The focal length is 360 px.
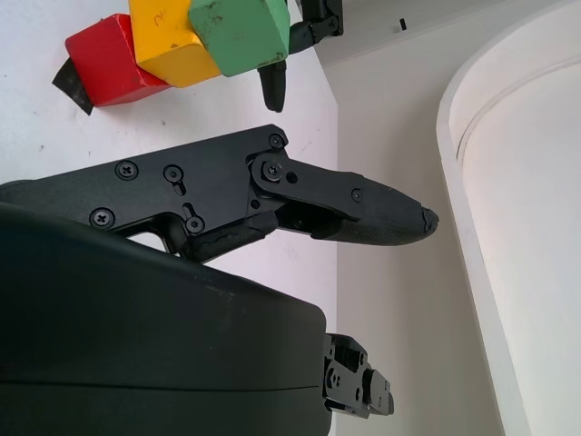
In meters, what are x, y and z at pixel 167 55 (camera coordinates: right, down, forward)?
(-0.081, -0.102, 0.221)

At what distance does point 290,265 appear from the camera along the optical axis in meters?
0.56

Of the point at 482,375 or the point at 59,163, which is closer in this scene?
the point at 59,163

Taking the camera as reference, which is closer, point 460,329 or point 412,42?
point 460,329

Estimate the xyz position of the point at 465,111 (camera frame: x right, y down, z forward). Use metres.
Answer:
(0.347, -0.223, 0.735)

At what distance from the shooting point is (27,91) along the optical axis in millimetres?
212

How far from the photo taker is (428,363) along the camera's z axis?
2.029ft

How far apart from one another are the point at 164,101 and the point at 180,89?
0.095 feet

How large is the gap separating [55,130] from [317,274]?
1.655ft

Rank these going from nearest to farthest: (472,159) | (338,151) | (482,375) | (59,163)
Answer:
(59,163) < (482,375) < (472,159) < (338,151)

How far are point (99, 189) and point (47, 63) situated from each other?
0.716 feet

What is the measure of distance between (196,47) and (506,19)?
2.788 ft

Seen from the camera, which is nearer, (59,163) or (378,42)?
(59,163)

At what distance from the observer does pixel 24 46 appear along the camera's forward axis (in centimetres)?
21.5

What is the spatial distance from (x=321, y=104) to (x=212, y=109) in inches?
18.16

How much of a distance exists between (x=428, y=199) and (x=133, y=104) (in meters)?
0.59

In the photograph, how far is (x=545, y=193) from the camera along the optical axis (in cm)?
64.1

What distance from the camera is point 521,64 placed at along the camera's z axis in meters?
0.70

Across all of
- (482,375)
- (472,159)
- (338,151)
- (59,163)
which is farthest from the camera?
(338,151)

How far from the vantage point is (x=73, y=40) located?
236 mm

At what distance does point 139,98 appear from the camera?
272 millimetres

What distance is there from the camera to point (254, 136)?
0.303 feet

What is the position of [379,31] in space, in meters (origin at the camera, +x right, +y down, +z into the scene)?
(0.228, -0.521, 0.987)
